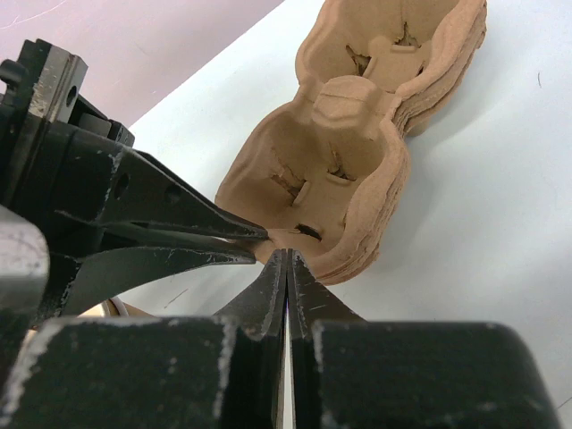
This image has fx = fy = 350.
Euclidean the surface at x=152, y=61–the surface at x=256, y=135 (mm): 290
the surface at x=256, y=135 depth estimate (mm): 221
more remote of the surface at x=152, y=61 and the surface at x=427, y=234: surface at x=152, y=61
